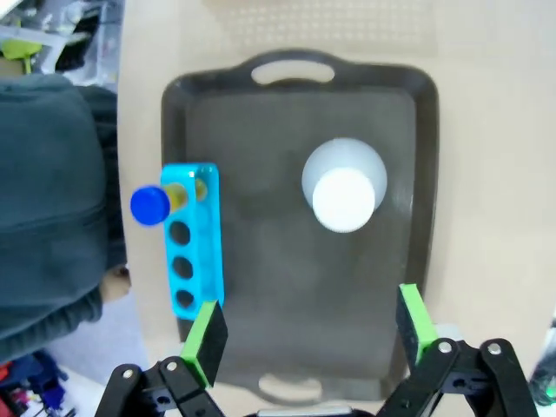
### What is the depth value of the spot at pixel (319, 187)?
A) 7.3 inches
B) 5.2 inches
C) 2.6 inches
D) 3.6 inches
A

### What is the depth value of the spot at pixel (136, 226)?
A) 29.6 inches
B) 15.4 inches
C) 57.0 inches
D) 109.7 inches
B

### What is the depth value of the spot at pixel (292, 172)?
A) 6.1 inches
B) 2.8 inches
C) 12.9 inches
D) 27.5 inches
C

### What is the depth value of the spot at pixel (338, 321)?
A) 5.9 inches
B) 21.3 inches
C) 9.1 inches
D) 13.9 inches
D

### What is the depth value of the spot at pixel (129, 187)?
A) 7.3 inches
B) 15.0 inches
B

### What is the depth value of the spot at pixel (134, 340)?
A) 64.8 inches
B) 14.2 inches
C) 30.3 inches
A

